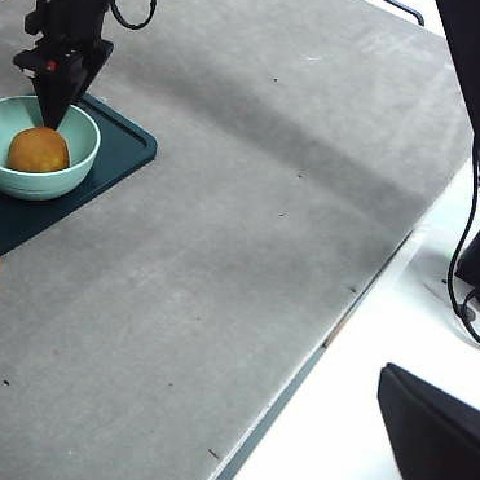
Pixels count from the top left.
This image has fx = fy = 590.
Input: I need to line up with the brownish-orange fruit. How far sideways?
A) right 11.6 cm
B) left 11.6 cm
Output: B)
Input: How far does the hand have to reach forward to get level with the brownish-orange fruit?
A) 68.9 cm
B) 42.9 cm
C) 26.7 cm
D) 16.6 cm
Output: B)
